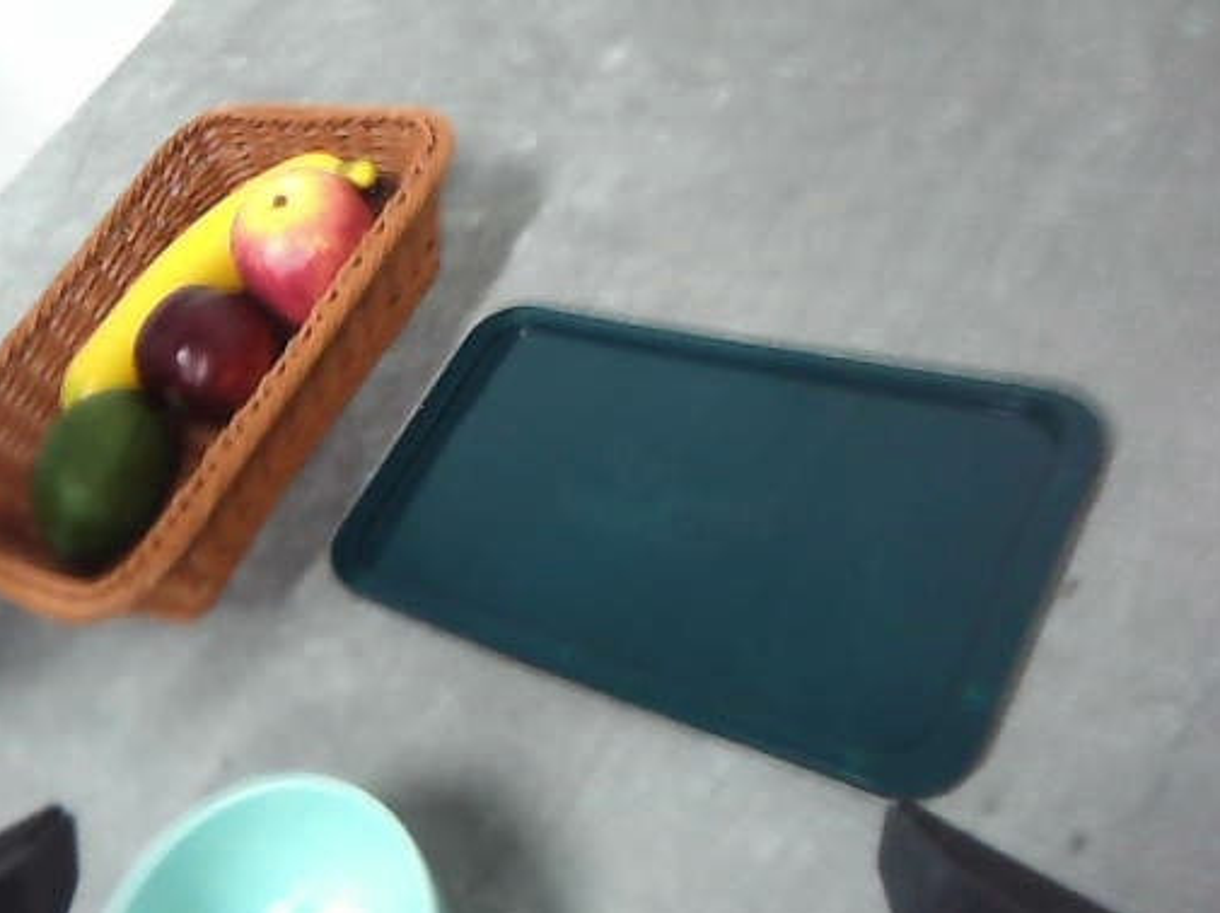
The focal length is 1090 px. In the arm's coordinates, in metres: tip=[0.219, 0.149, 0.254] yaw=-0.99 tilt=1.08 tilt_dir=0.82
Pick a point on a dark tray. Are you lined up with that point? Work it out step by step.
Dark tray: at (728, 530)
Spot straight below the gripper: below the image
Offset right in the image ≈ 0.007 m
Offset up in the image ≈ 0.211 m
Image right, in the arm's axes = (cos(yaw), sin(yaw)) = (cos(-0.99), sin(-0.99)) = (0.549, -0.836)
Image up, in the arm's axes = (-sin(yaw), cos(yaw)) = (0.836, 0.549)
Move = offset right × image right + offset up × image up = 0.007 × (0.549, -0.836) + 0.211 × (0.836, 0.549) = (0.180, 0.110) m
Goal = tip + move = (0.219, 0.149) + (0.180, 0.110) = (0.399, 0.259) m
Distance to move = √(0.180² + 0.110²) = 0.211 m
Lined up (within 0.02 m)? 0.211 ≥ 0.02, so no
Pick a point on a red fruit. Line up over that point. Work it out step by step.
Red fruit: at (298, 230)
Spot straight below the gripper: below the image
Offset right in the image ≈ -0.147 m
Offset up in the image ≈ 0.373 m
Image right, in the arm's axes = (cos(yaw), sin(yaw)) = (cos(-0.99), sin(-0.99)) = (0.549, -0.836)
Image up, in the arm's axes = (-sin(yaw), cos(yaw)) = (0.836, 0.549)
Move = offset right × image right + offset up × image up = -0.147 × (0.549, -0.836) + 0.373 × (0.836, 0.549) = (0.231, 0.328) m
Goal = tip + move = (0.219, 0.149) + (0.231, 0.328) = (0.450, 0.477) m
Distance to move = √(0.231² + 0.328²) = 0.401 m
Lined up already (within 0.02 m)? 0.401 ≥ 0.02, so no
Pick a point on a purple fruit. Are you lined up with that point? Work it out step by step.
Purple fruit: at (206, 349)
Spot straight below the gripper: below the image
Offset right in the image ≈ -0.197 m
Offset up in the image ≈ 0.329 m
Image right, in the arm's axes = (cos(yaw), sin(yaw)) = (cos(-0.99), sin(-0.99)) = (0.549, -0.836)
Image up, in the arm's axes = (-sin(yaw), cos(yaw)) = (0.836, 0.549)
Move = offset right × image right + offset up × image up = -0.197 × (0.549, -0.836) + 0.329 × (0.836, 0.549) = (0.167, 0.345) m
Goal = tip + move = (0.219, 0.149) + (0.167, 0.345) = (0.386, 0.494) m
Distance to move = √(0.167² + 0.345²) = 0.383 m
Lined up (within 0.02 m)? 0.383 ≥ 0.02, so no
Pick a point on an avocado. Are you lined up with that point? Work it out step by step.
Avocado: at (102, 474)
Spot straight below the gripper: below the image
Offset right in the image ≈ -0.252 m
Offset up in the image ≈ 0.283 m
Image right, in the arm's axes = (cos(yaw), sin(yaw)) = (cos(-0.99), sin(-0.99)) = (0.549, -0.836)
Image up, in the arm's axes = (-sin(yaw), cos(yaw)) = (0.836, 0.549)
Move = offset right × image right + offset up × image up = -0.252 × (0.549, -0.836) + 0.283 × (0.836, 0.549) = (0.098, 0.366) m
Goal = tip + move = (0.219, 0.149) + (0.098, 0.366) = (0.317, 0.515) m
Distance to move = √(0.098² + 0.366²) = 0.379 m
Lined up (within 0.02 m)? 0.379 ≥ 0.02, so no
